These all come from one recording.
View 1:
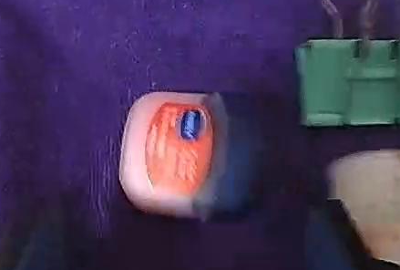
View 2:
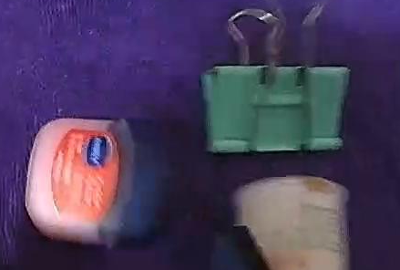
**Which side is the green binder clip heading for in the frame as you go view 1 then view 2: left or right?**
left

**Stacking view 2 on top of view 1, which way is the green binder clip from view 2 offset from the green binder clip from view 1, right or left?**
left

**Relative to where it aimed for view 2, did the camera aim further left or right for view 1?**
left

